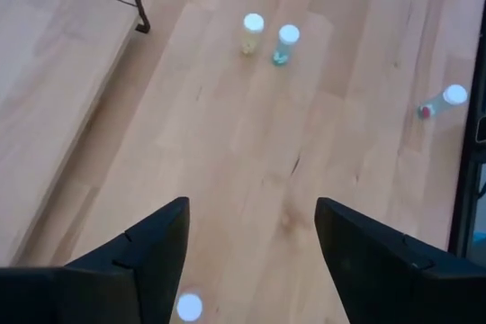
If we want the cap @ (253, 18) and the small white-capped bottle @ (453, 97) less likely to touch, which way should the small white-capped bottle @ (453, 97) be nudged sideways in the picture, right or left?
right
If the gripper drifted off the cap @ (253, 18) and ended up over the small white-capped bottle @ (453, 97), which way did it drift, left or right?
right
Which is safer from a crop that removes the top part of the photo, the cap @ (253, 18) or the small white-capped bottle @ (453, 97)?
the small white-capped bottle
